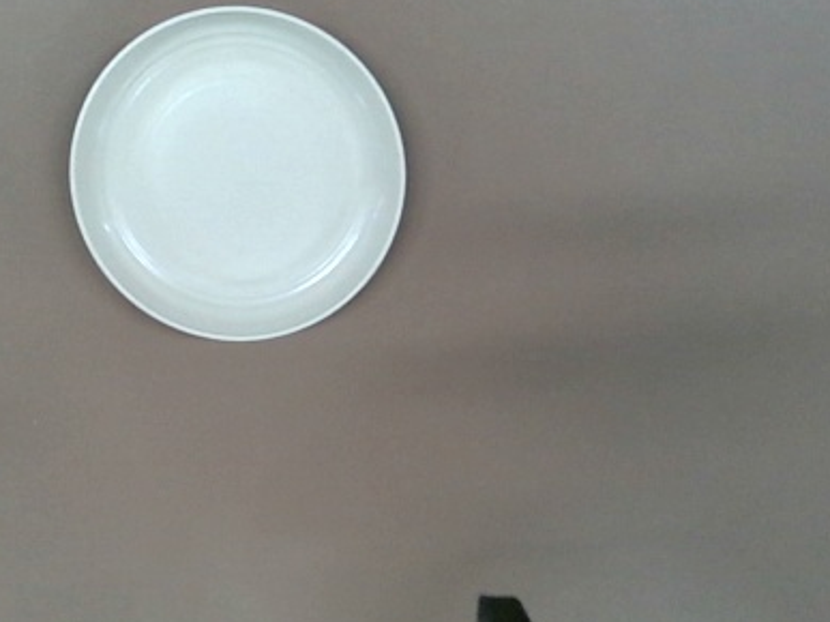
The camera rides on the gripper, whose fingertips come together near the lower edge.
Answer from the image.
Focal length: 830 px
Is the round cream plate at (x=239, y=149) still farther away than 6.6 inches along the line the tool tip is pointing? (Y/N) -> Y.
What planar nudge makes the fingers point straight at the round cream plate at (x=239, y=149)? Answer in inches. -> Left by 0.8 inches, up by 4.7 inches.
